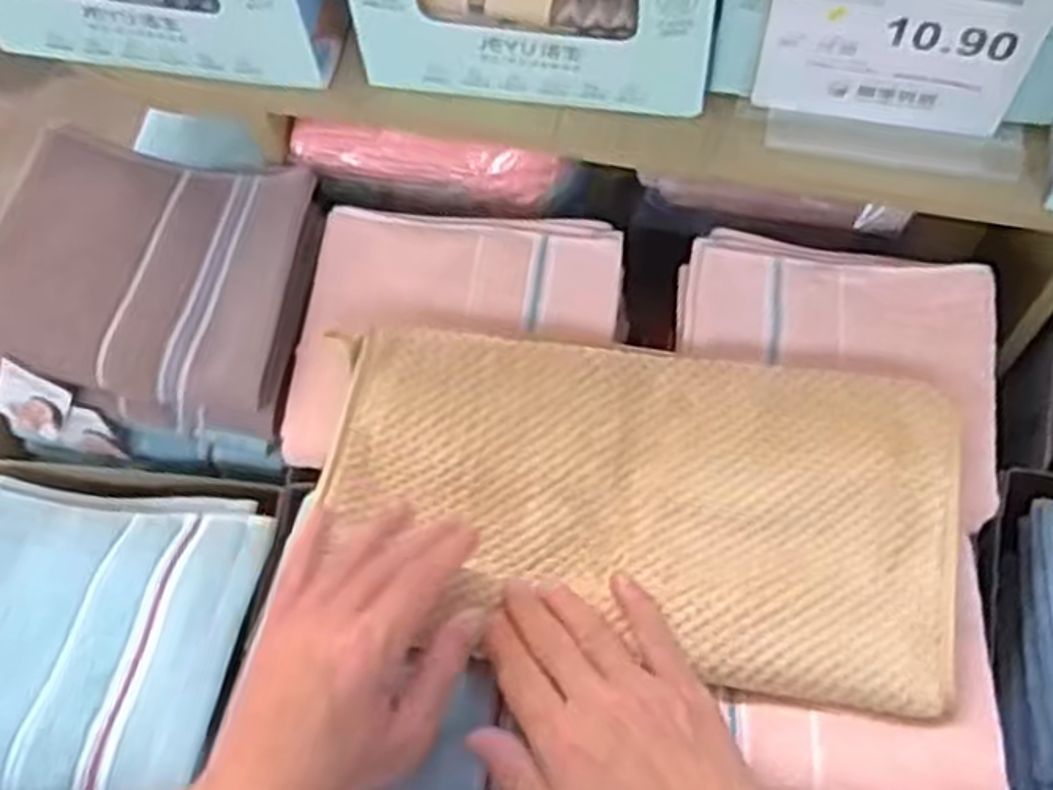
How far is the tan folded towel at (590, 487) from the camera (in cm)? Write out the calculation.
Edges: (323, 466), (959, 557)
Physical span: about 34.9 cm
Span in the image = sqrt((959 - 323)^2 + (557 - 466)^2) = 642 px
Focal length: about 1060 px
Distance from the camera = focal length * physical span / span in the image = 1060 * 34.9 / 642 = 57.6 cm
